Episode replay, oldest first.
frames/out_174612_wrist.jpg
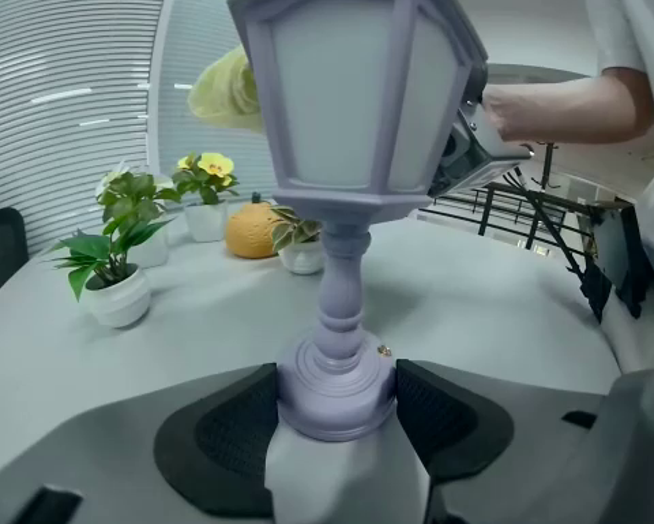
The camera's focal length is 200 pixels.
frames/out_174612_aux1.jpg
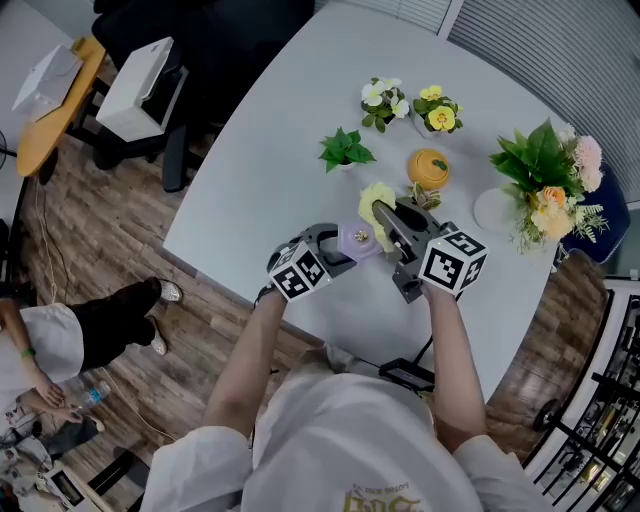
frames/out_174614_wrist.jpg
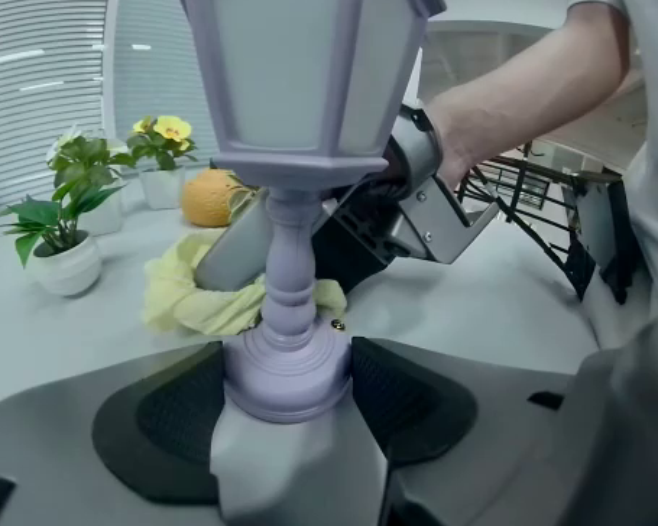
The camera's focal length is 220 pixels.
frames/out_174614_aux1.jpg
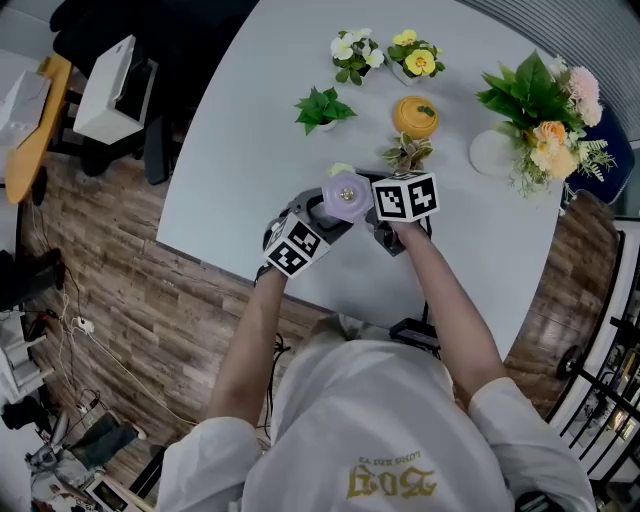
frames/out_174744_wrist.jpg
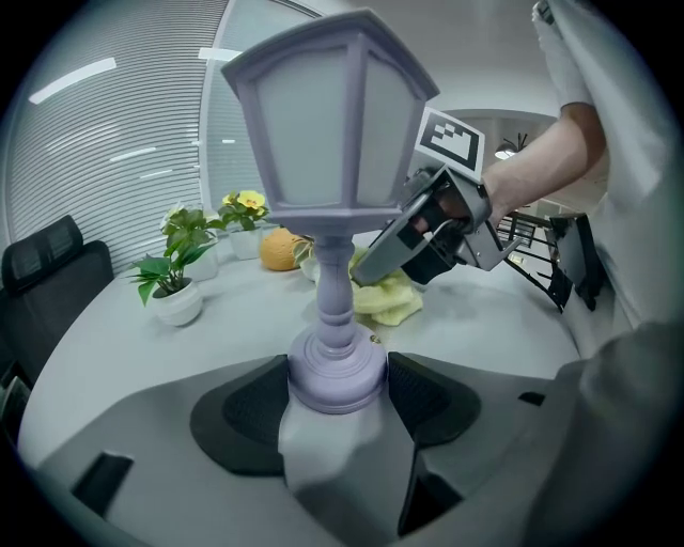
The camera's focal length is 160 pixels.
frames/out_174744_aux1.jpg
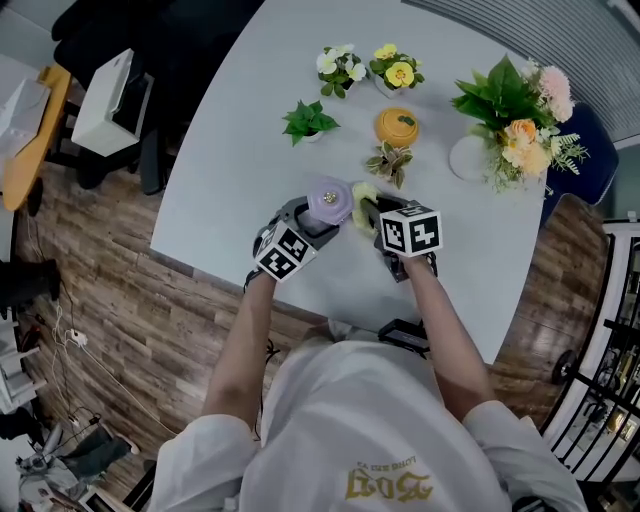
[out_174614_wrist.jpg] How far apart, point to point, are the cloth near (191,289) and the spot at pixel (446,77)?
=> 199.7 cm.
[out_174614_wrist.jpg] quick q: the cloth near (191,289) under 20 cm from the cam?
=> Yes.
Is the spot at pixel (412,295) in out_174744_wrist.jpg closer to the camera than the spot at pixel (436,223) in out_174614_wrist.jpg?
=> No.
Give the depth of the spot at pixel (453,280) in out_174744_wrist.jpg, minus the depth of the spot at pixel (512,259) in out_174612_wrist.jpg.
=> -6.9 cm.
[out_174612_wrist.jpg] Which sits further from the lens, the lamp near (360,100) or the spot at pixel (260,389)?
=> The spot at pixel (260,389).
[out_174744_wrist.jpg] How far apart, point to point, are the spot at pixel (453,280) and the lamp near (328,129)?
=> 28.4 cm.
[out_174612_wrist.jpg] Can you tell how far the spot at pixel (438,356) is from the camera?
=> 13.1 cm.
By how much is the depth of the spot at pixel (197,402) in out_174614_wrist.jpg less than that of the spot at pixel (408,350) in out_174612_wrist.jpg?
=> 7.3 cm.
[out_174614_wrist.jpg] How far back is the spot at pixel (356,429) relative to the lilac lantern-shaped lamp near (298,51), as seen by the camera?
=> 6.4 cm.
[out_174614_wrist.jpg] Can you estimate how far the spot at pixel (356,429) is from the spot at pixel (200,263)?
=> 11.0 cm.
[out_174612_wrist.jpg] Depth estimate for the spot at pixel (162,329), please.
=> 14.7 cm.
